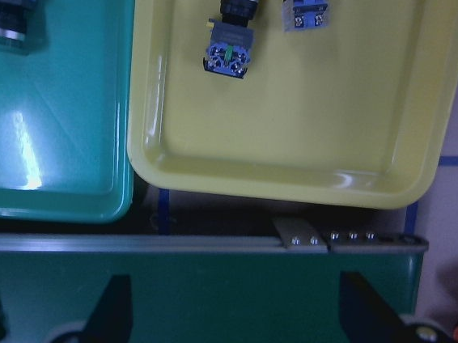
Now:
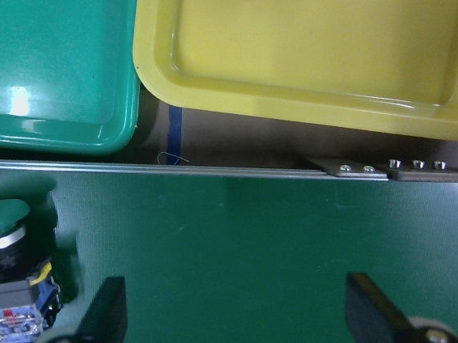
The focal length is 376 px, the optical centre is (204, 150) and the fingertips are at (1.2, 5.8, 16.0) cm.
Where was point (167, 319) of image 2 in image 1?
out of view
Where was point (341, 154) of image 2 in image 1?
[298, 211]
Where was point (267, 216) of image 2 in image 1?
[235, 282]
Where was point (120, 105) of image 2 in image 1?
[119, 182]
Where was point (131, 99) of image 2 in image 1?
[127, 179]
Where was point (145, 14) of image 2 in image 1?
[135, 114]
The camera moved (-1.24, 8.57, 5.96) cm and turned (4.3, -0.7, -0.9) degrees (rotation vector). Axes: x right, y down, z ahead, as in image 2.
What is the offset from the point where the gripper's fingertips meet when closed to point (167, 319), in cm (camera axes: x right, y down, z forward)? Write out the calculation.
Same point in image 1: out of view, so can't triangulate
Estimated depth ≈ 23.3 cm
Right of the camera = (x - centre x) × depth / focal length = (167 - 204) × 23.3 / 376 = -2.3 cm
Down from the camera = (y - centre y) × depth / focal length = (319 - 150) × 23.3 / 376 = 10.5 cm
Offset = (right, down, depth) - fingertips = (-2.3, 10.5, 23.3) - (1.2, 5.8, 16.0) = (-3.5, 4.7, 7.3) cm
Would closing now pinch that exact spot? no
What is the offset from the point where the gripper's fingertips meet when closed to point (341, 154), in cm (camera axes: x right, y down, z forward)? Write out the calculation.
Same point in image 1: (298, 211)
Lens distortion: small
With the camera's turn undone = (298, 211) rotated by (-4.3, 0.7, 0.9) degrees = (303, 242)
Disparity in y = 242 - 154 = 88 px
Pixels from centre = 242 - 150 = 92 px
Depth = (focal length × move down - pixels from centre × move ahead) / disparity = (376 × 8.57 - 92 × 5.96) / 88 = (3222.32 - 548.32) / 88 = 2674 / 88 = 30.4 cm
Right of the camera = (x - centre x) × depth / focal length = (341 - 204) × 30.4 / 376 = 11.1 cm
Down from the camera = (y - centre y) × depth / focal length = (154 - 150) × 30.4 / 376 = 0.3 cm
Offset = (right, down, depth) - fingertips = (11.1, 0.3, 30.4) - (1.2, 5.8, 16.0) = (9.9, -5.5, 14.4) cm
Would closing now pinch that exact spot? no
